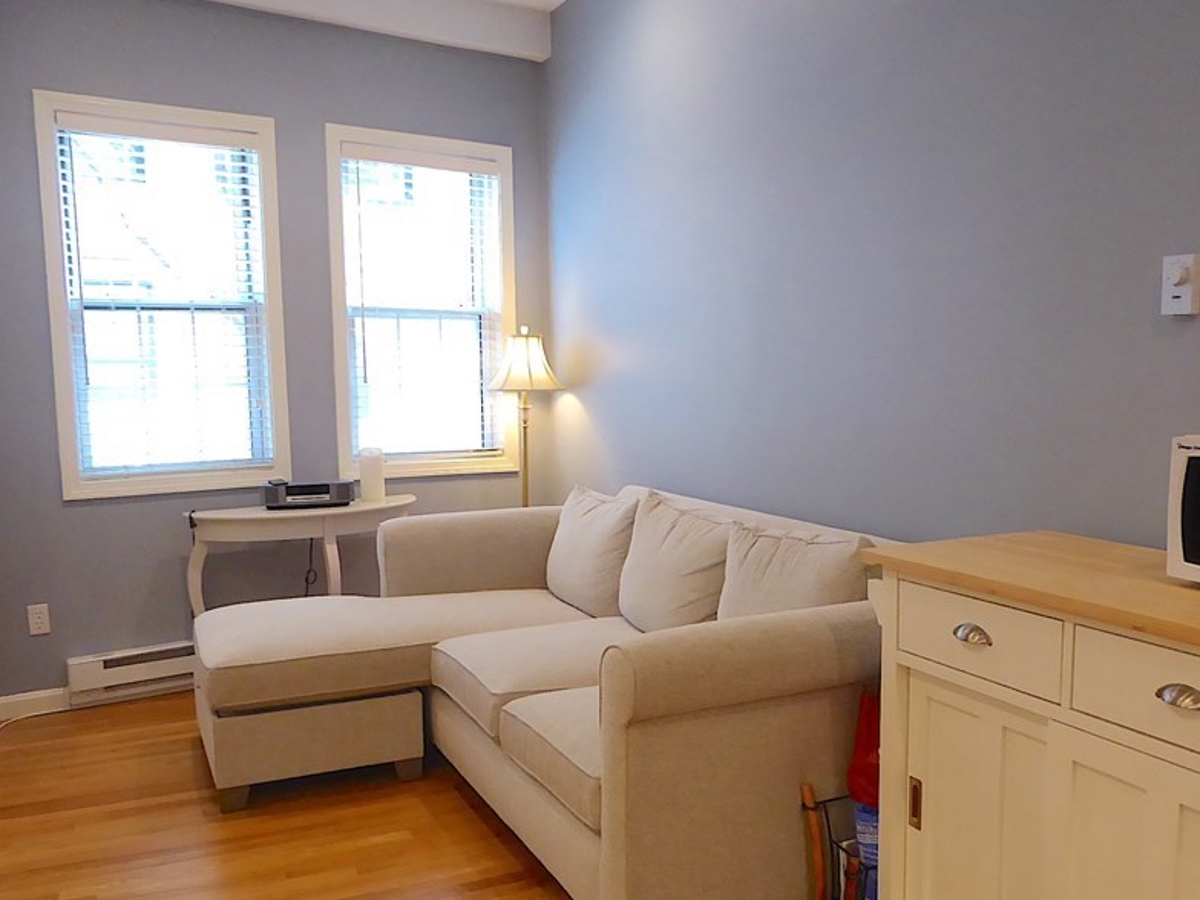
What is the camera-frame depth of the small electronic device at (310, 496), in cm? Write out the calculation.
Edges: (263, 494), (356, 494)
Physical size across the line of sight ≈ 38.3 cm
Size in pixels = 356 − 263 = 93 px
Focal length ≈ 1090 px
Distance = focal length × physical size ÷ size in pixels = 1090 × 38.3 ÷ 93 = 448.9 cm
